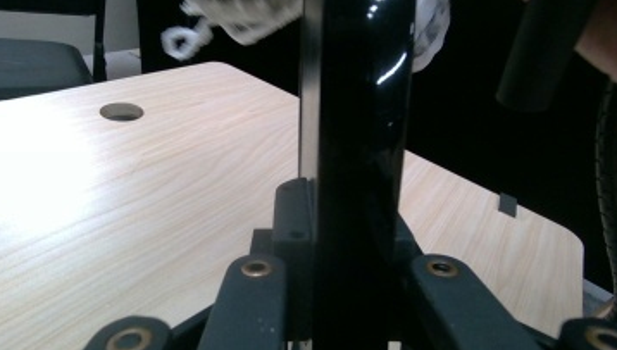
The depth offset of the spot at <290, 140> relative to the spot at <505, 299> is six inches.
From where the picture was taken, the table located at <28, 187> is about twelve inches away.
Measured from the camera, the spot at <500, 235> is sixteen inches away.
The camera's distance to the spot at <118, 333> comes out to two inches.
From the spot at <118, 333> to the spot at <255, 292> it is one inch.
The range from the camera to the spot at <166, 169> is fifteen inches.
